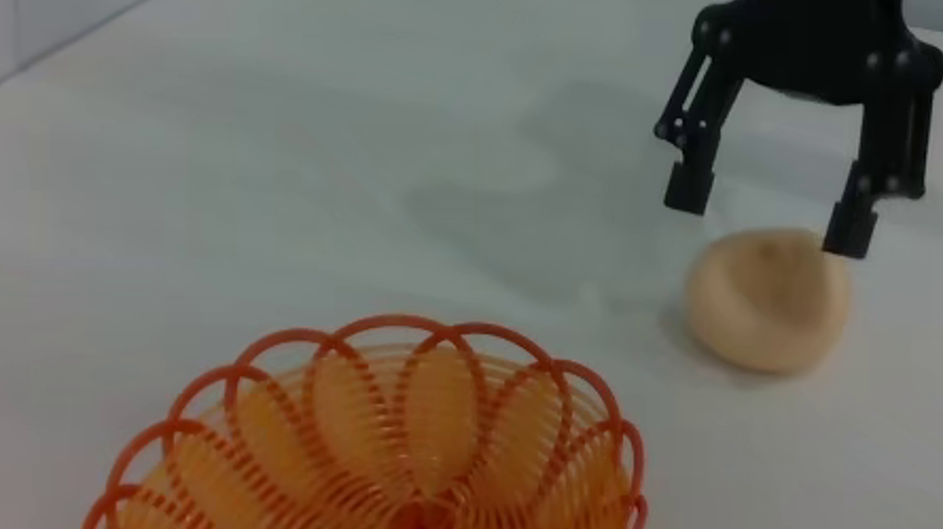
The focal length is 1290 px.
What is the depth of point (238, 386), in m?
0.371
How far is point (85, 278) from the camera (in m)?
0.500
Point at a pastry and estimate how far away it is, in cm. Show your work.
Pixel: (774, 303)
Opposite edges: (683, 303), (848, 303)
Size in the image = 848 - 683 = 165 px
Physical size ≈ 5.9 cm
Depth = focal length * physical size / size in the image = 1290 * 5.9 / 165 = 46.1 cm
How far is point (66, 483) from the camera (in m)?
0.400
